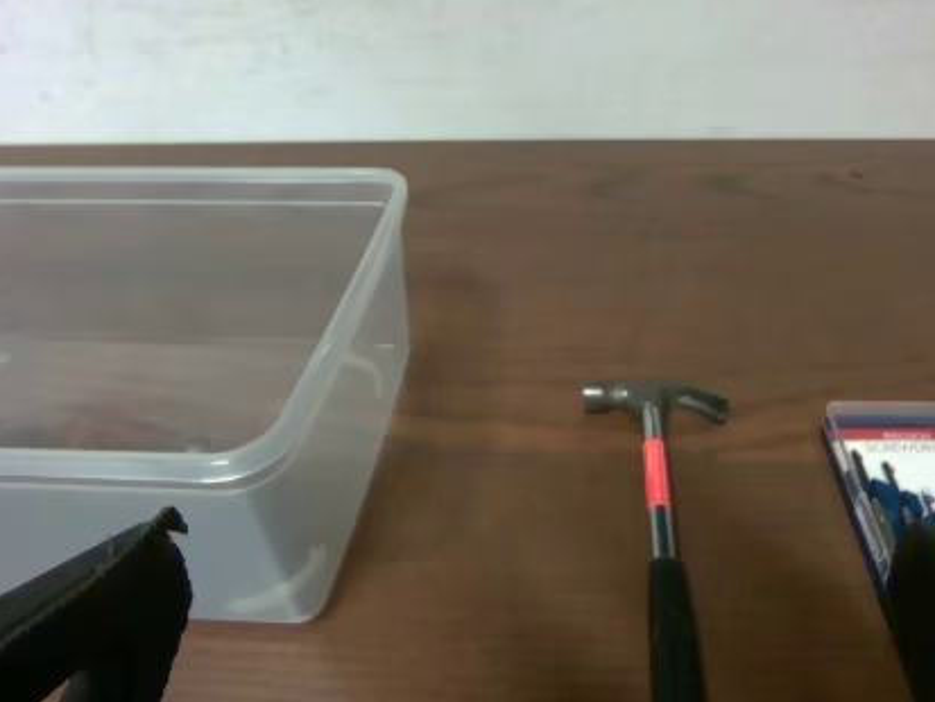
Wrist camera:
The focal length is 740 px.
viewer distance to the hammer (inches):
13.7
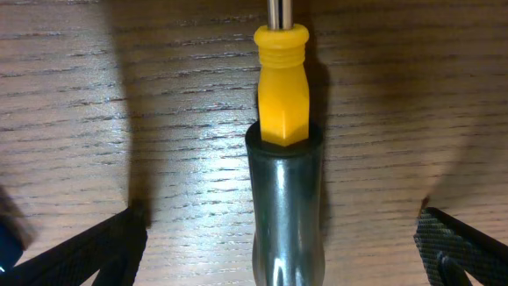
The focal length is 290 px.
viewer distance to the screwdriver @ (283,137) (inches):
2.5
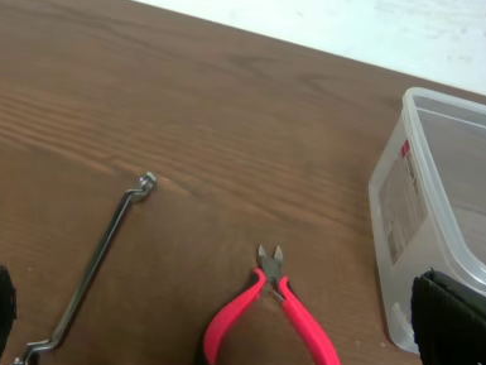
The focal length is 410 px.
viewer distance to the thin metal wrench (inches):
12.4
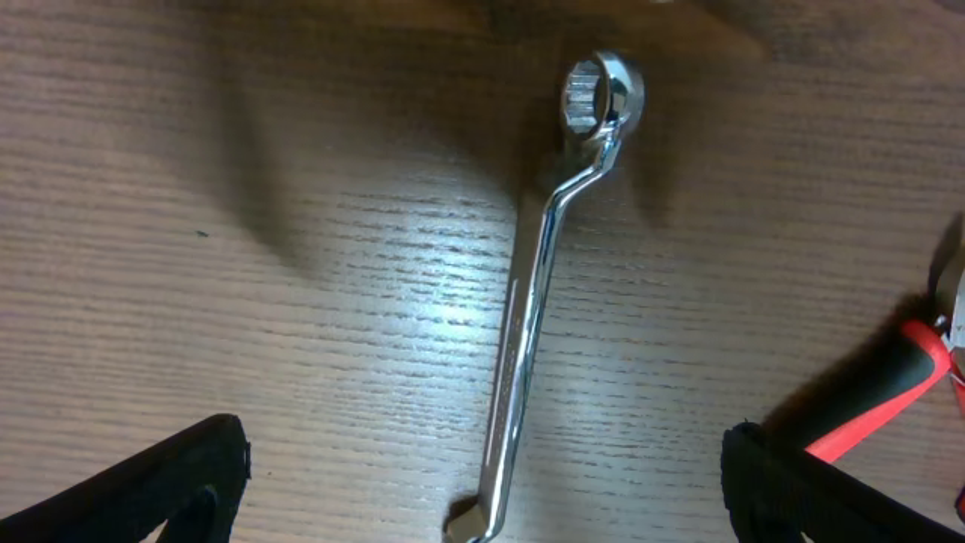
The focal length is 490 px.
viewer distance to the wrench (inches):
3.9
